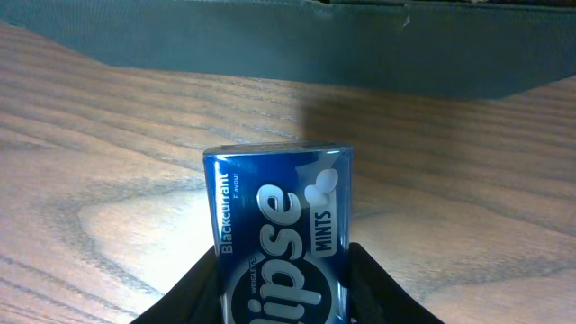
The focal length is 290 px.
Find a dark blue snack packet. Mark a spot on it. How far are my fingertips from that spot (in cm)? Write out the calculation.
Where the fingertips would meet: at (284, 268), depth ≈ 9.5 cm
Dark blue snack packet: at (279, 184), depth ≈ 7.4 cm
Forward = object depth - fingertip depth = 7.4 - 9.5 = -2.1 cm
Right of the fingertips ≈ -0.1 cm
Down from the fingertips ≈ -2.9 cm
Total distance = sqrt(forward^2 + right^2 + down^2) = sqrt((-2.1)^2 + (-0.1)^2 + (-2.9)^2) = 3.6 cm
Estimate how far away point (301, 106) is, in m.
0.152
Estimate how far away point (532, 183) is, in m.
0.137
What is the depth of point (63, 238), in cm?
17.0
